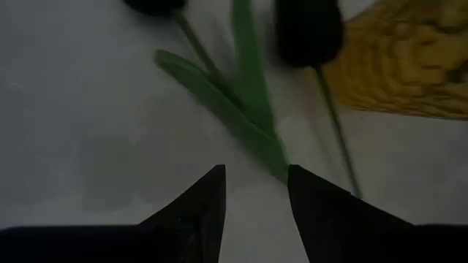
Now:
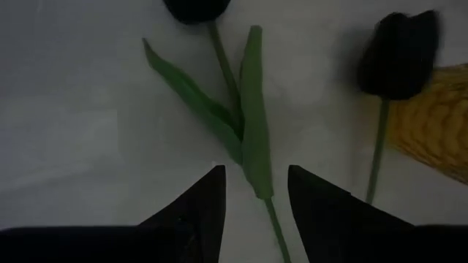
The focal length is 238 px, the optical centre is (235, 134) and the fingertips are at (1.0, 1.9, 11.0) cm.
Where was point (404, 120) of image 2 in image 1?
[344, 79]
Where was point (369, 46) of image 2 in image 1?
[276, 21]
